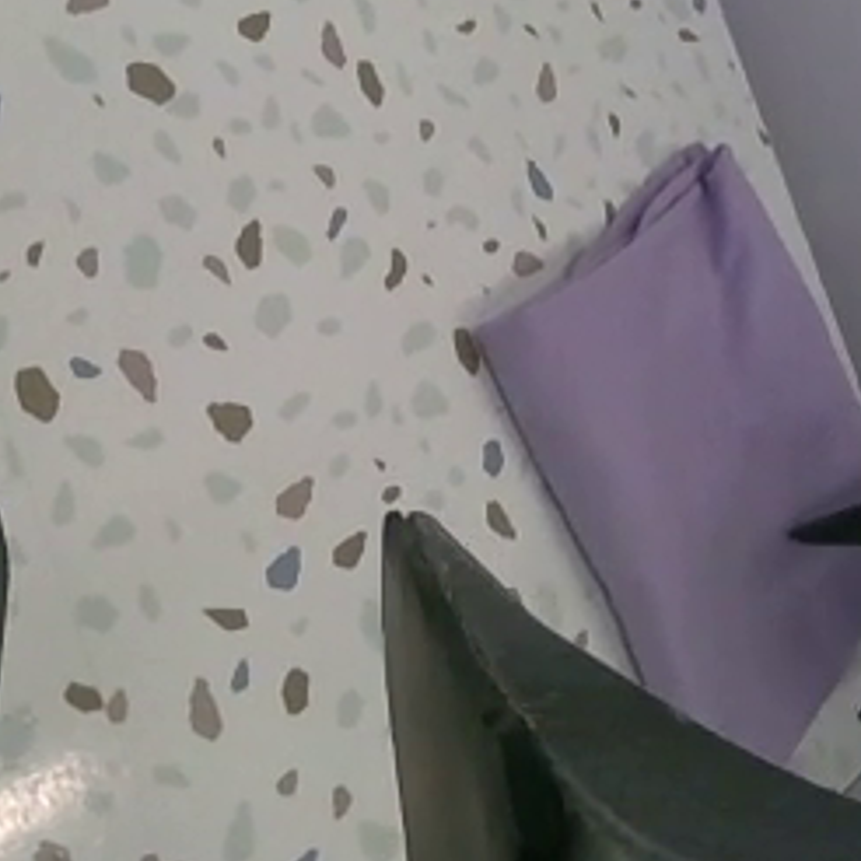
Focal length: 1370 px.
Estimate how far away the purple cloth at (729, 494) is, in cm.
65.0
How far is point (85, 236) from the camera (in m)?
0.471
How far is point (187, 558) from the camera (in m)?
0.465
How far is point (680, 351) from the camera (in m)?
0.631
